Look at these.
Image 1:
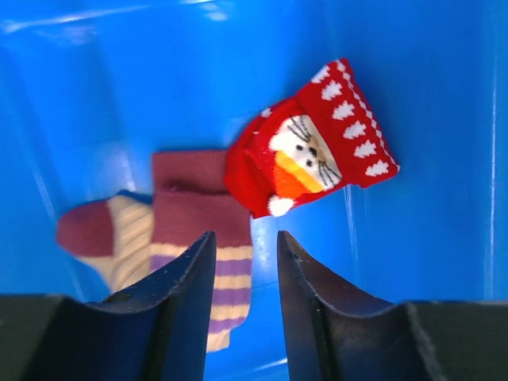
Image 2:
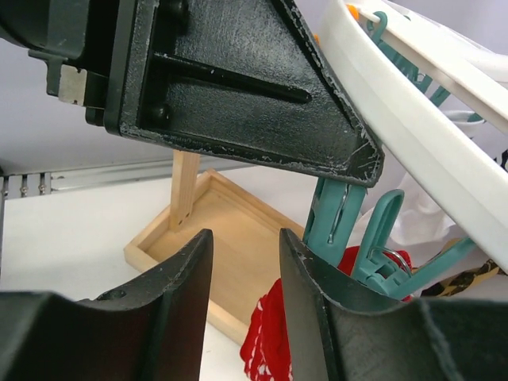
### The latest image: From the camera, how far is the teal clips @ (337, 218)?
About 11.0 cm.

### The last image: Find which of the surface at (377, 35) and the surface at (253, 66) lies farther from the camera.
The surface at (377, 35).

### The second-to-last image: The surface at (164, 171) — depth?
About 22.8 cm.

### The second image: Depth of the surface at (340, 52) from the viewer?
About 10.5 cm.

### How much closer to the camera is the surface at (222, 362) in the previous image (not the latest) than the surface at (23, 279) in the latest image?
19.1 cm.

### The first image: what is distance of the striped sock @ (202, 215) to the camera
About 22.9 cm.

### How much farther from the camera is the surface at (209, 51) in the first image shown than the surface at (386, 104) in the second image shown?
13.2 cm.

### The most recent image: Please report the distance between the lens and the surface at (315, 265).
About 9.8 cm.

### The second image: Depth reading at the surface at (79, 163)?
About 66.3 cm.

